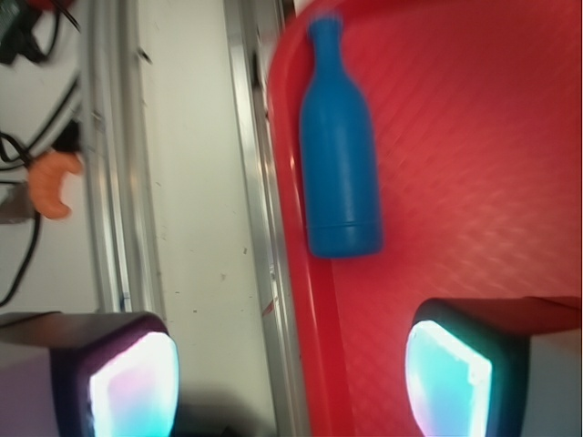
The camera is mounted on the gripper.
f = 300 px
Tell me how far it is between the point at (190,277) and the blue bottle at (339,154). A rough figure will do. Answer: 5 in.
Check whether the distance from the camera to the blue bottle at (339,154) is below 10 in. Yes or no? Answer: Yes.
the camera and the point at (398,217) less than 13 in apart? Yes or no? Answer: Yes.
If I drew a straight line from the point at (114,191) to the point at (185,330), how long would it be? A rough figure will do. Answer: 4 in.
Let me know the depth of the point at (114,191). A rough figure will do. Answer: 8 in.
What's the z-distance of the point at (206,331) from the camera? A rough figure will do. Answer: 7 in.
